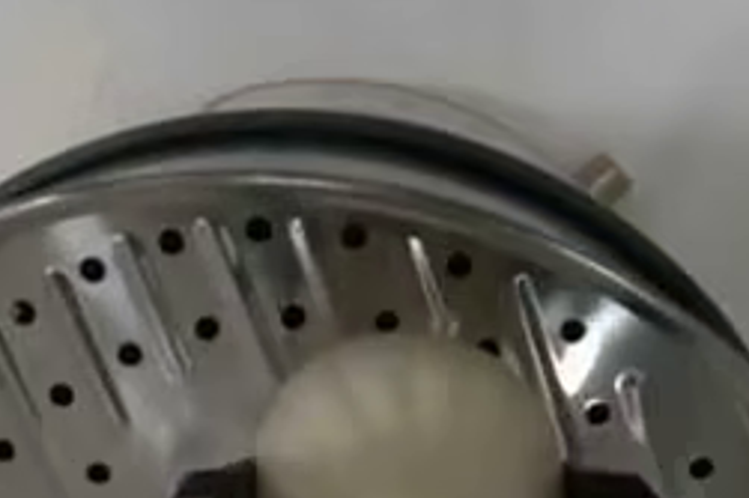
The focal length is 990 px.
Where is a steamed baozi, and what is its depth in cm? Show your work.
Position in the image: (410, 448)
Edge pixels: (255, 456), (559, 456)
Size in the image = 559 − 255 = 304 px
Actual size ≈ 7.3 cm
Distance from the camera = focal length × actual size / size in the image = 990 × 7.3 / 304 = 23.8 cm
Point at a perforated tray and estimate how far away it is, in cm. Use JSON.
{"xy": [10, 421], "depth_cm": 27.3}
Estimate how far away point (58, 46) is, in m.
0.39
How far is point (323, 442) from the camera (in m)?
0.23
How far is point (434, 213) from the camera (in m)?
0.18
